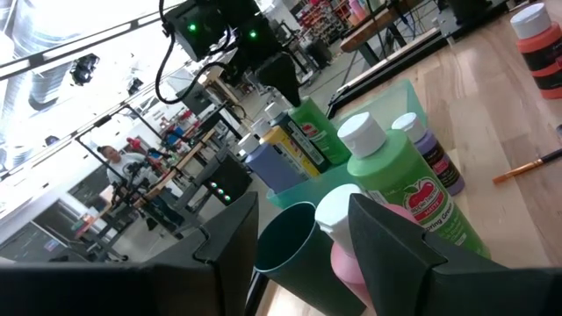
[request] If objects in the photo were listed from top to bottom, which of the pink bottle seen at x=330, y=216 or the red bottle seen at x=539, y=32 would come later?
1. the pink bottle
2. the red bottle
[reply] 1. the pink bottle
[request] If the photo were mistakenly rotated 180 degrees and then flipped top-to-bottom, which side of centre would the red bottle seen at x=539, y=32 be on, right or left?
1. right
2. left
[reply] 2. left
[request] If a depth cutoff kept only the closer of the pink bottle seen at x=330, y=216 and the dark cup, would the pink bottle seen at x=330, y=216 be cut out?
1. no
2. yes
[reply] 1. no
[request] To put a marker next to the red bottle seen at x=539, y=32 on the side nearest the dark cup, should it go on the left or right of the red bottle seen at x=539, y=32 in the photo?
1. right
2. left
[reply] 2. left
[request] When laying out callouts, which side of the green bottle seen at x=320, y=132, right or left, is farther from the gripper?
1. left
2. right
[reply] 2. right
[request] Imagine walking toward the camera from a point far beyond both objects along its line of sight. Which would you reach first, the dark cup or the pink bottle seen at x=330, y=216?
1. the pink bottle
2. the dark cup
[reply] 2. the dark cup
